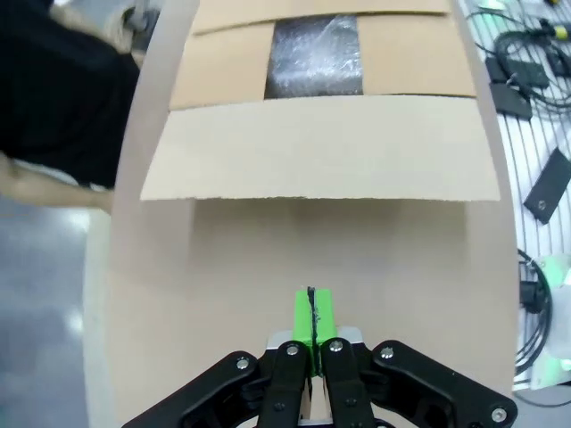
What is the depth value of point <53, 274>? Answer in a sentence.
It's about 64.9 inches away.
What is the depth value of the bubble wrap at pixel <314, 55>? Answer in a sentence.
It's about 13.2 inches away.
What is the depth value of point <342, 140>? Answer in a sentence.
It's about 11.3 inches away.
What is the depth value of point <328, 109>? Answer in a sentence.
It's about 12.1 inches away.
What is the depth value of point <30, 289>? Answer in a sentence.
It's about 66.6 inches away.
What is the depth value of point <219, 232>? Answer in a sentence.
It's about 17.0 inches away.
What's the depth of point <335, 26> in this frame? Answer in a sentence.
Point <335, 26> sits about 13.2 inches away.
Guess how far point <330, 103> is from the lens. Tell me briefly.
Roughly 12.2 inches.
